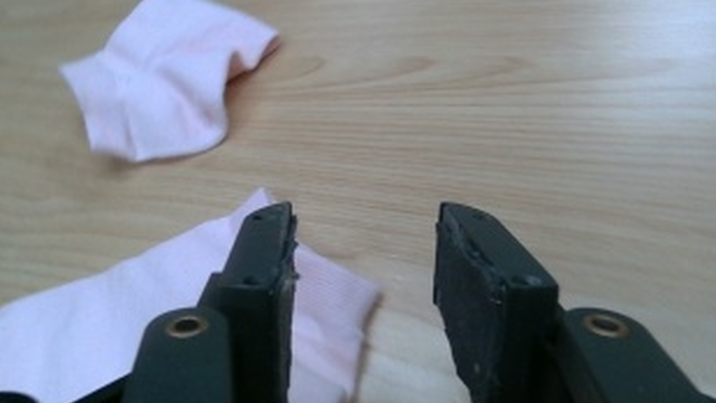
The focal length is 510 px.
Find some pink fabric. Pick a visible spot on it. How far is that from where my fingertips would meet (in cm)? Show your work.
Where the fingertips would meet: pixel (365, 246), depth ~ 11.2 cm
Pink fabric: pixel (147, 84), depth ~ 23.0 cm
Forward = object depth - fingertip depth = 23.0 - 11.2 = 11.8 cm
Right of the fingertips ~ -9.0 cm
Down from the fingertips ~ -6.7 cm
Distance = sqrt(forward**2 + right**2 + down**2) = sqrt(11.8**2 + (-9.0)**2 + (-6.7)**2) = 16.3 cm
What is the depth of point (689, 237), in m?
0.138
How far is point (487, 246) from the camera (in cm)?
8.4
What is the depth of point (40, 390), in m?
0.171
